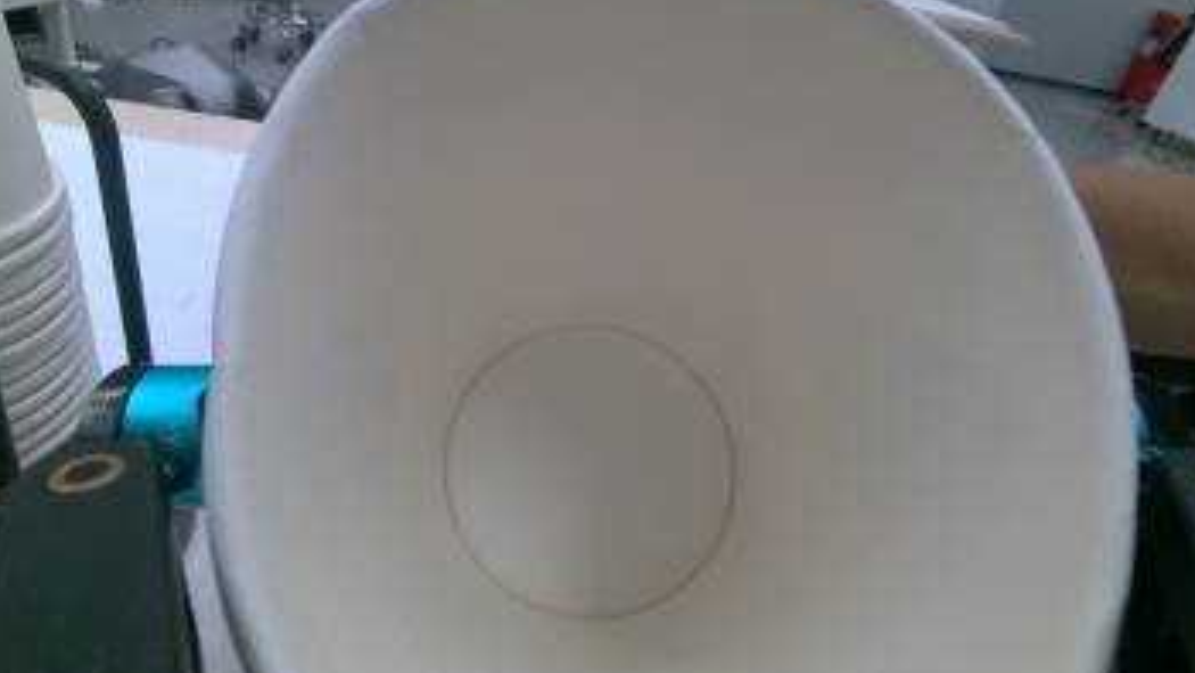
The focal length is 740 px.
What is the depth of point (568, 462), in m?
0.131
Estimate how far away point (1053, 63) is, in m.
4.289
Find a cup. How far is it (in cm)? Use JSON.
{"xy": [588, 418], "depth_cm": 13.3}
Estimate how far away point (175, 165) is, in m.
0.449
